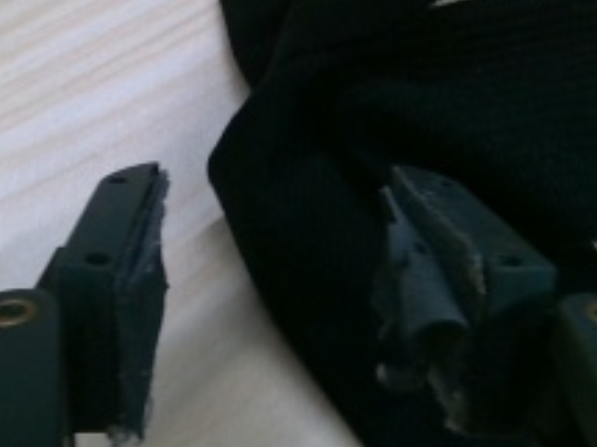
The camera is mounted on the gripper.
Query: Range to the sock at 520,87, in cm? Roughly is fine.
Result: about 16 cm
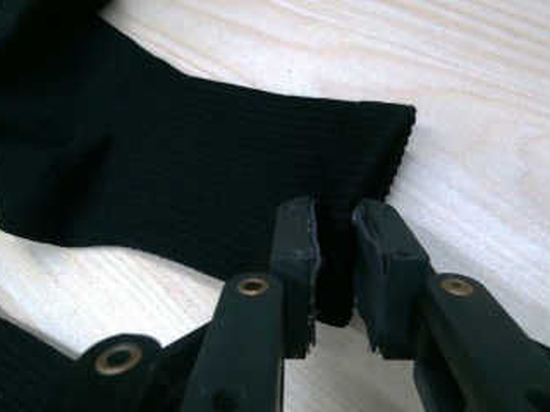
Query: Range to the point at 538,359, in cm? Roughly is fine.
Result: about 5 cm
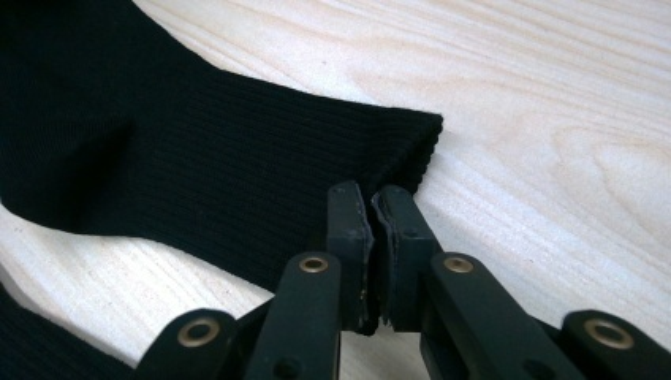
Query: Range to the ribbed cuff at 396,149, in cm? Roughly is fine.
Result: about 10 cm
